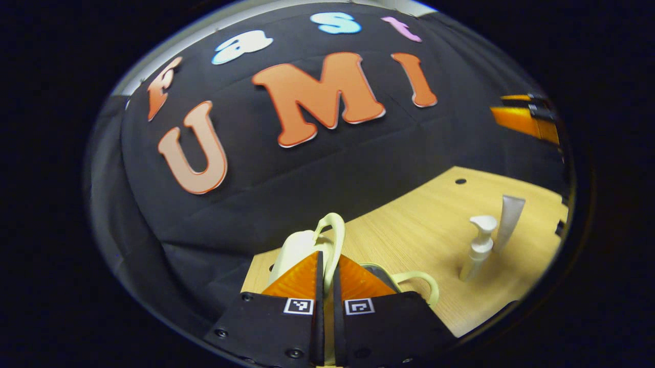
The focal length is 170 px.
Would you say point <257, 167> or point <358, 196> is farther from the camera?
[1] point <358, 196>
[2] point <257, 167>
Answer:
1
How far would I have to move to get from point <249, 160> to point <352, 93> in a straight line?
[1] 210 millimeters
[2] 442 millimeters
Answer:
2
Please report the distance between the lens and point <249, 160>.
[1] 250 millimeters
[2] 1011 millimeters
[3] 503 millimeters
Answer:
3
